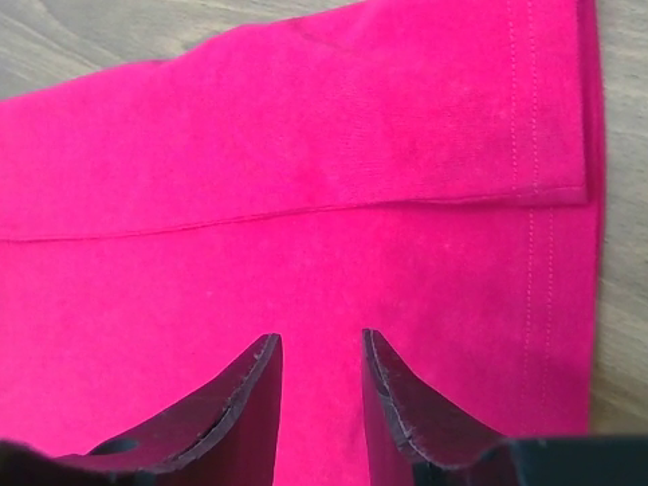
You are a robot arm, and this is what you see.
1. State whether the cloth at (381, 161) appears left or right of the gripper.
Right.
2. If I'm looking through this camera, how far away is the cloth?
8.1 in.
